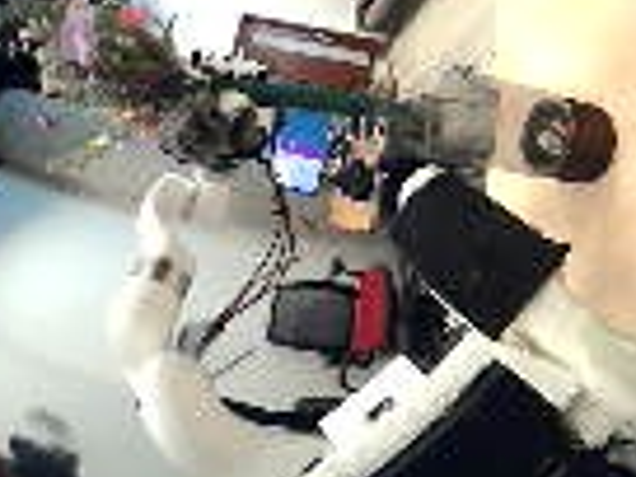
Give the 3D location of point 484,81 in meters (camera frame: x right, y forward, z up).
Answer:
(0.203, 0.371, 0.174)

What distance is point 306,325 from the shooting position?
7.332 ft

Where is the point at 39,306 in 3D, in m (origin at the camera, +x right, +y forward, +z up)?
(-1.493, 1.675, -0.492)

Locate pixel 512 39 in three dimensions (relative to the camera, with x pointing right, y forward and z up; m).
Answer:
(0.430, 0.616, 0.391)

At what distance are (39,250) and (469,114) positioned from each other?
2.48 meters

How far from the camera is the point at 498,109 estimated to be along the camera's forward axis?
0.36 metres

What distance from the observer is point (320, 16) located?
145.02 inches

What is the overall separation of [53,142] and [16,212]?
22.59 inches

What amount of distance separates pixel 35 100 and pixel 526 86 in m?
2.93

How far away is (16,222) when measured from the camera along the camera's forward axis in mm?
1956

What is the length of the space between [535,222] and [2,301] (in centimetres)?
236.9

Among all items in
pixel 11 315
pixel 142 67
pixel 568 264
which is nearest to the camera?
pixel 142 67

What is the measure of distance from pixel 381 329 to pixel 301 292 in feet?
2.24

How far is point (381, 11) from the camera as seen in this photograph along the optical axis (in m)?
3.10

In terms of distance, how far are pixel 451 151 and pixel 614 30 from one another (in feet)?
1.09

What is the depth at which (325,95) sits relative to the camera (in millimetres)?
409

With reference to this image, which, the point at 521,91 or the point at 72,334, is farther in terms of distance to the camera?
the point at 72,334

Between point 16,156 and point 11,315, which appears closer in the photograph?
point 11,315

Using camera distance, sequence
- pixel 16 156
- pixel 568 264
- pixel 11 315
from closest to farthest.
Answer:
pixel 568 264, pixel 11 315, pixel 16 156

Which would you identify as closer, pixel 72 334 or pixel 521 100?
pixel 521 100

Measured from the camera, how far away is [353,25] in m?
3.77

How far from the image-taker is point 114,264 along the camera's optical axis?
6.756 feet

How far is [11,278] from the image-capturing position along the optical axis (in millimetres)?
1701
